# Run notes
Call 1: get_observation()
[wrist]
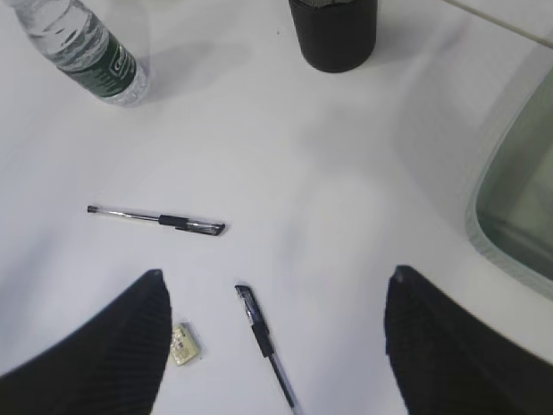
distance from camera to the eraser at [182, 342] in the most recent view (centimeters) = 40.7
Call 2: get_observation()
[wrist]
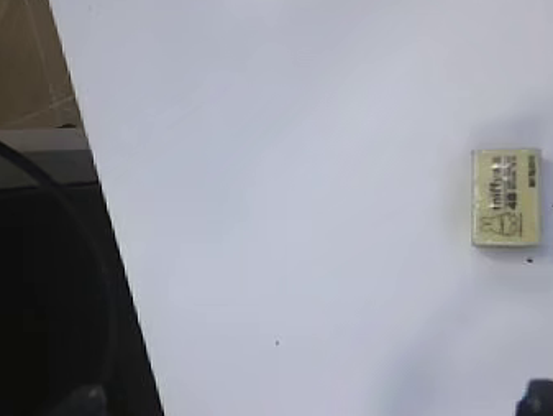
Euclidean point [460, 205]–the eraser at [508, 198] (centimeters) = 2.1
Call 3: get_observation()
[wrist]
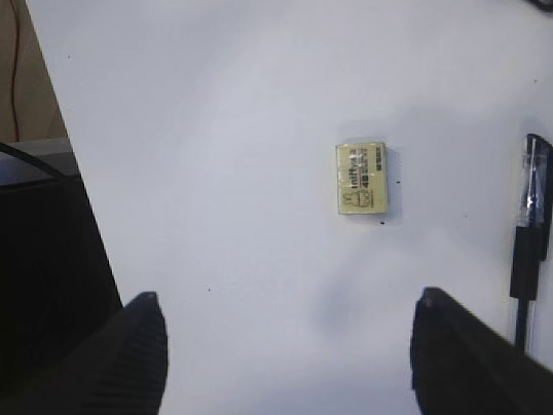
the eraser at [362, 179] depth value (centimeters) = 22.3
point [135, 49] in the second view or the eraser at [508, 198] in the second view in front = eraser at [508, 198] in the second view
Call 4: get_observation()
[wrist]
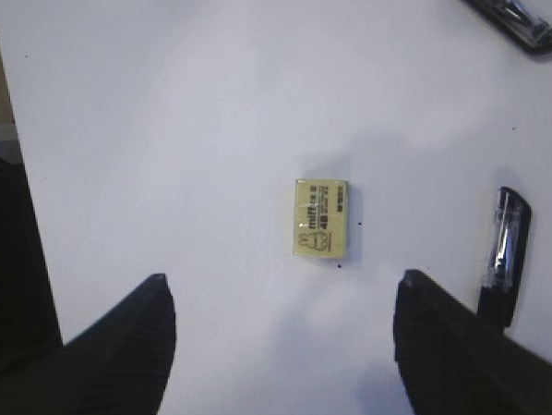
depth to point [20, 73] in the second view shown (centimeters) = 125.7
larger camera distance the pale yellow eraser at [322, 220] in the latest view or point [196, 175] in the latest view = point [196, 175] in the latest view
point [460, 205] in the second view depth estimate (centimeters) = 27.6
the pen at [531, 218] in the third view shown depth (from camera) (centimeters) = 20.7
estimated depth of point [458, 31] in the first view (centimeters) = 43.4
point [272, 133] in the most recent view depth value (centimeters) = 20.6
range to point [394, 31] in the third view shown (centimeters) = 23.3
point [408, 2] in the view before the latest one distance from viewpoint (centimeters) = 23.2
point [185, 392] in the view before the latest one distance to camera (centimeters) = 26.0
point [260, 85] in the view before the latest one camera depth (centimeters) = 25.3
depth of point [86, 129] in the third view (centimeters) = 28.3
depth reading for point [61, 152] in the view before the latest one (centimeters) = 73.4
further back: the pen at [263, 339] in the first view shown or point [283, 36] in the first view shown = point [283, 36] in the first view shown
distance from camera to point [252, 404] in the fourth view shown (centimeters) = 20.5
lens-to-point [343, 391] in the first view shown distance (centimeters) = 38.3
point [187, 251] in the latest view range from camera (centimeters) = 21.5
